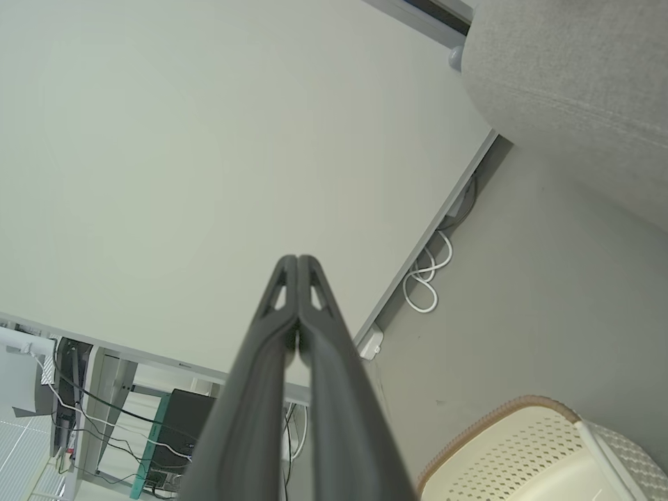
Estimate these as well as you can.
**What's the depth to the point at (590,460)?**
The camera is 0.433 m from the point at (590,460).

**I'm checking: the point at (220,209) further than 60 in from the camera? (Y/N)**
N.

